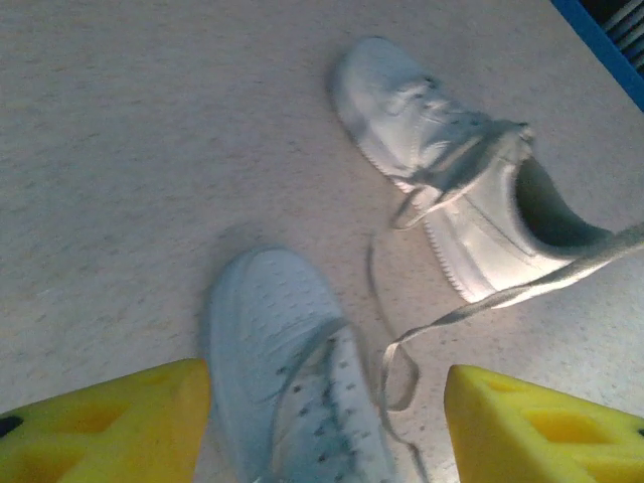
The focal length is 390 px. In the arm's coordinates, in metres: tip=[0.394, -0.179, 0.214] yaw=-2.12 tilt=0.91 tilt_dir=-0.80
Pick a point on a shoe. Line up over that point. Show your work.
Shoe: at (501, 228)
Going straight down, the gripper lands at: (249, 396)
Error right in the picture ≈ 0.170 m
Error up in the picture ≈ 0.115 m
Picture right, in the arm's axes = (cos(yaw), sin(yaw)) = (cos(-2.12), sin(-2.12)) = (-0.522, -0.853)
Picture up, in the arm's axes = (-sin(yaw), cos(yaw)) = (0.853, -0.522)
Move = error right × picture right + error up × picture up = 0.170 × (-0.522, -0.853) + 0.115 × (0.853, -0.522) = (0.009, -0.205) m
New position = tip + move = (0.394, -0.179) + (0.009, -0.205) = (0.403, -0.384) m
Length of the move = √(0.009² + (-0.205)²) = 0.205 m
Lined up before moving (within 0.02 m)? 0.205 ≥ 0.02, so no
